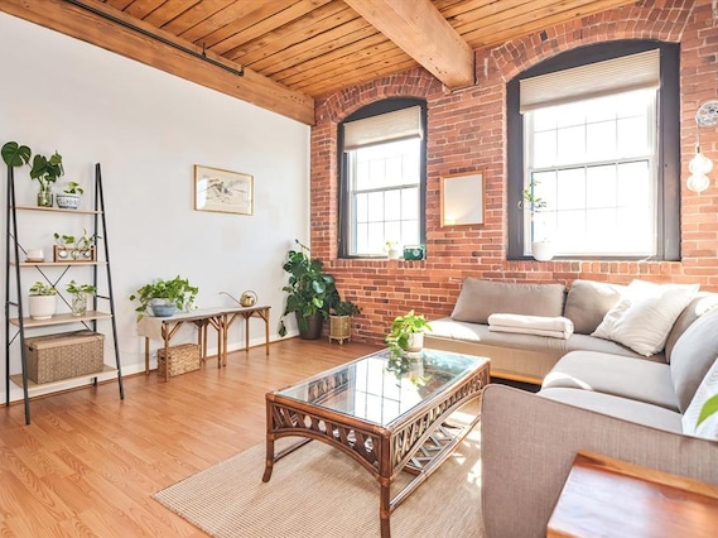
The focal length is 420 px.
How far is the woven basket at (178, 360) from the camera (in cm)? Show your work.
Edge pixels: (156, 364), (200, 356)
Actual size ~ 39.3 cm
Size in pixels = sqrt((200 - 156)**2 + (364 - 356)**2) = 45 px
Depth = focal length * actual size / size in pixels = 420 * 39.3 / 45 = 366.8 cm
